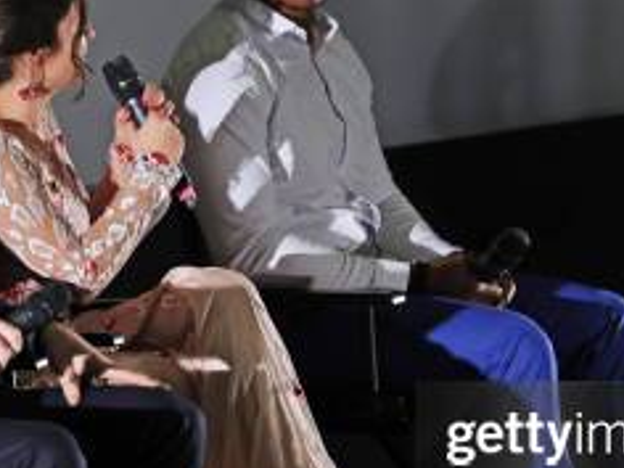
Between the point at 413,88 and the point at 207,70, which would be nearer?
the point at 207,70

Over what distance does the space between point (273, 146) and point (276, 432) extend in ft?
2.78

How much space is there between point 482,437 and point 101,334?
1019 millimetres

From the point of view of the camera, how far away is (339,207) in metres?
8.74

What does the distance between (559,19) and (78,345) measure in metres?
4.13

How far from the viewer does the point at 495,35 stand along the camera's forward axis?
1120 centimetres

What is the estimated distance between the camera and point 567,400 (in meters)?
8.89

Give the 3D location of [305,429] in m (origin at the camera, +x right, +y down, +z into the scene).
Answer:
(-0.01, 0.31, 7.92)

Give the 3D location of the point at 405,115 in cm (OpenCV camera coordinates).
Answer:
(20, -26, 1086)

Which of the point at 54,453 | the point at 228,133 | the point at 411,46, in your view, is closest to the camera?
the point at 54,453

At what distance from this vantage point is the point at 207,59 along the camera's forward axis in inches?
334

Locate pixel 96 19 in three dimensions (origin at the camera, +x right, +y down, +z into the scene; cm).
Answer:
(-42, -42, 971)

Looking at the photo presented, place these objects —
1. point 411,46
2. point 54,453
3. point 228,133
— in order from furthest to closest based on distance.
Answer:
1. point 411,46
2. point 228,133
3. point 54,453

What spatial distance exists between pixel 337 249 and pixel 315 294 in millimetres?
375

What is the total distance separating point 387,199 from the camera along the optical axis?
29.7ft

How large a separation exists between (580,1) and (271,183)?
313cm

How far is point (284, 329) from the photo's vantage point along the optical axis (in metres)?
8.49

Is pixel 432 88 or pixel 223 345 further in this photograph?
pixel 432 88

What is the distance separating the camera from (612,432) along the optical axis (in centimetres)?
891

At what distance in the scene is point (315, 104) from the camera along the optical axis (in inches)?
342

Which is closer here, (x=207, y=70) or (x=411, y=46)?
(x=207, y=70)

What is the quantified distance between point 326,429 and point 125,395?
1.21 meters

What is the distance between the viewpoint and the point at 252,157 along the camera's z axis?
27.7ft
